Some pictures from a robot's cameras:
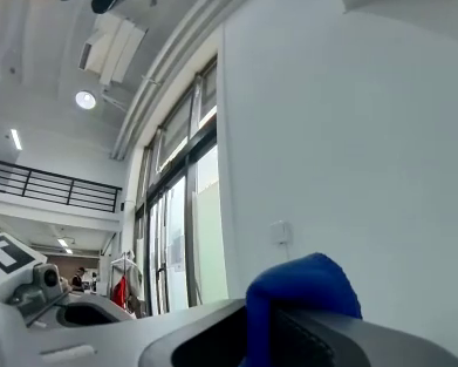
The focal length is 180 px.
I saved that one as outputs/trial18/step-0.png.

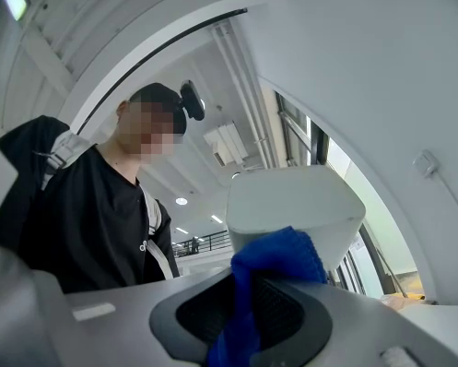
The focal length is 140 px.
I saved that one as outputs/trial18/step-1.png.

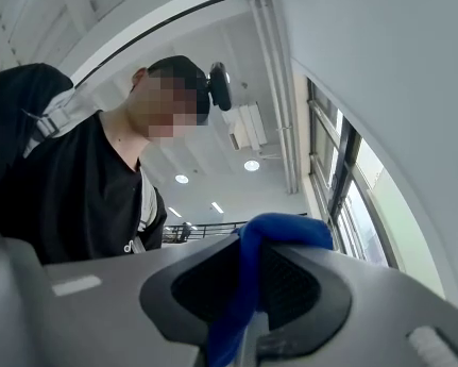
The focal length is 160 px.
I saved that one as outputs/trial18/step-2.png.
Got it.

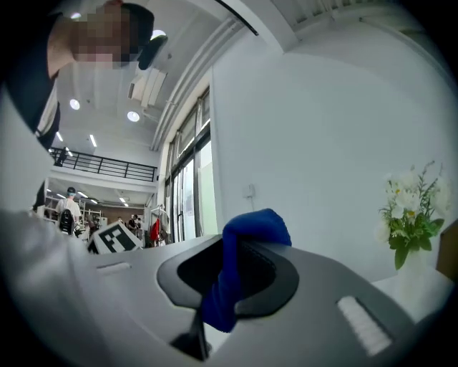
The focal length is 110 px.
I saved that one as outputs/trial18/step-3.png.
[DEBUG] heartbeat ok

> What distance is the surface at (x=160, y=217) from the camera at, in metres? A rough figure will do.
Approximately 2.7 metres.
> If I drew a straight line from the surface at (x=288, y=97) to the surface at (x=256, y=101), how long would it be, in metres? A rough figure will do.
That's roughly 0.3 metres.
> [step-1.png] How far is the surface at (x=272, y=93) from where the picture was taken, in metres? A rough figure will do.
It's roughly 3.0 metres from the lens.
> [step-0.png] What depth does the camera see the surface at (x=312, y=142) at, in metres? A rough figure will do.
The depth is 0.7 metres.
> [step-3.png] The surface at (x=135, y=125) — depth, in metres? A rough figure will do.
3.8 metres.
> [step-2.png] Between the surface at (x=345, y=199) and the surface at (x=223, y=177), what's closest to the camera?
That would be the surface at (x=345, y=199).
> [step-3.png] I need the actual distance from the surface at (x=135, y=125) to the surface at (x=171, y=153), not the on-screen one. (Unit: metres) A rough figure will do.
Around 2.5 metres, point to point.
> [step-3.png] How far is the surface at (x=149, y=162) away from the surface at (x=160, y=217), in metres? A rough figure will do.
Looks like 3.6 metres.
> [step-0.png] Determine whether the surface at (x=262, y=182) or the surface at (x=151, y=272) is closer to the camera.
I'd say the surface at (x=262, y=182).
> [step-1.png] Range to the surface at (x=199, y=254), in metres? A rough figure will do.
Close to 5.6 metres.
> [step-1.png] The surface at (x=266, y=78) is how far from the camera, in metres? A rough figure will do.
I'd estimate 2.1 metres.
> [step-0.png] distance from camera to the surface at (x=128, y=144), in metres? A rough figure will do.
Maybe 5.3 metres.
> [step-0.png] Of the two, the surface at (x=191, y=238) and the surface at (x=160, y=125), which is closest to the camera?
The surface at (x=191, y=238) is the nearer one.
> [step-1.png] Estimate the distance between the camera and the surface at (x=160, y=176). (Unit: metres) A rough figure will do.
4.8 metres from the camera.
